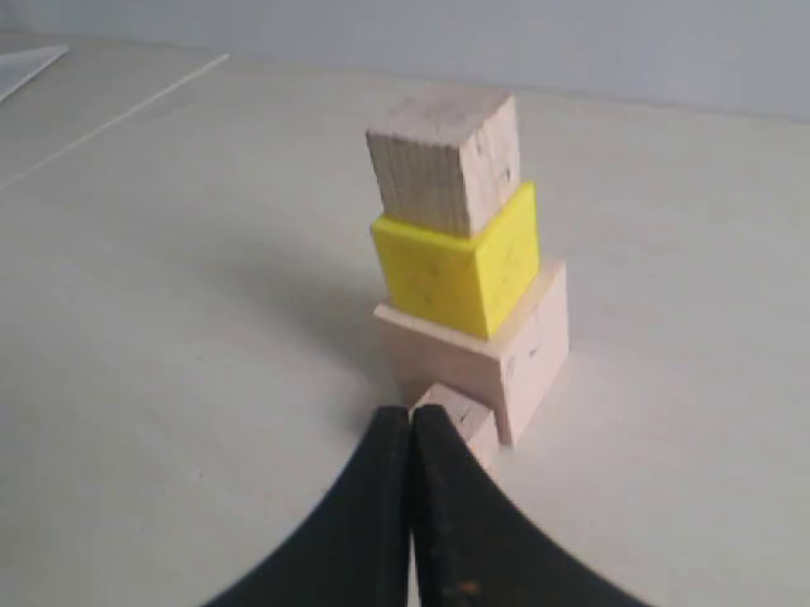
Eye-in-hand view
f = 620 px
Tell me the width of the tiny wood cube @ column 446, row 151 in the real world. (Unit: cm) Roughly is fine. Return JSON. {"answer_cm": 7}
Who's farther from the camera here, the yellow cube @ column 460, row 283 or the tiny wood cube @ column 446, row 151? Return JSON. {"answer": "yellow cube"}
